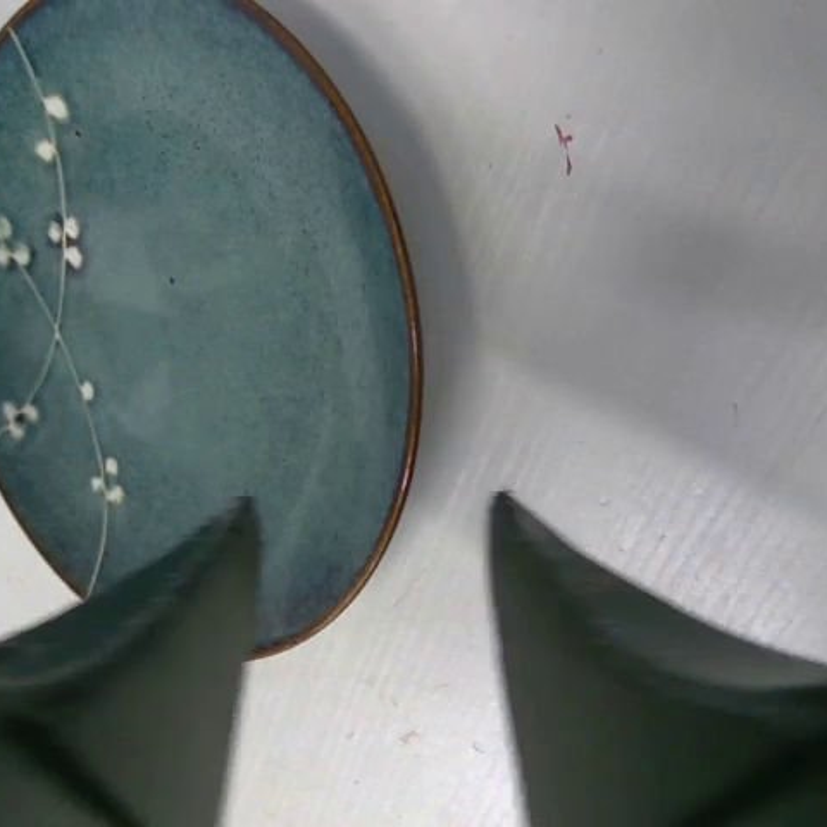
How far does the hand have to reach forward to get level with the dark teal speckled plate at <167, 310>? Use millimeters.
Roughly 99 mm
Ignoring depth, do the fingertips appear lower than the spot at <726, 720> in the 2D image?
No
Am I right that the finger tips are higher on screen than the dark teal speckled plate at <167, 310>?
No
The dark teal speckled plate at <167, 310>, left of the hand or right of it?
Left
